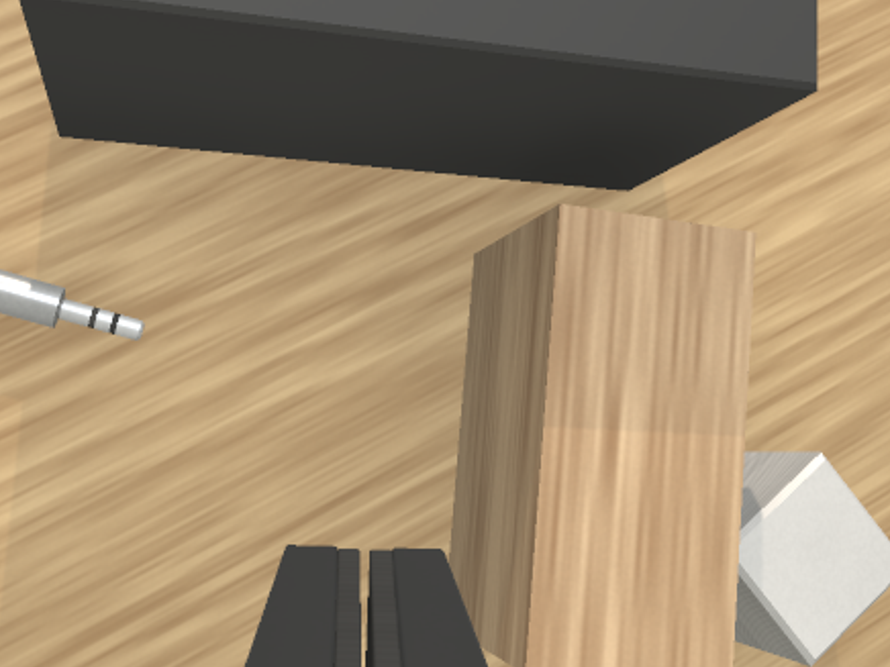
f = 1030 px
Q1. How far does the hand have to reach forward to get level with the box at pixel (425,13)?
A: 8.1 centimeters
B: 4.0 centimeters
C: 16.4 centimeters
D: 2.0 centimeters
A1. B

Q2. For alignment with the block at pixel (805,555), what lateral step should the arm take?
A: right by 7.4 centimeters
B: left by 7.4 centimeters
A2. A

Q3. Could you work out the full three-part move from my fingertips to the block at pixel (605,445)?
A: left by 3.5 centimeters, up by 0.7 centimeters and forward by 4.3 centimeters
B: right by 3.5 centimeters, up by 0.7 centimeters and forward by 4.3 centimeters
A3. B

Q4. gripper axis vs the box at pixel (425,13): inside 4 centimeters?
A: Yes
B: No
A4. B

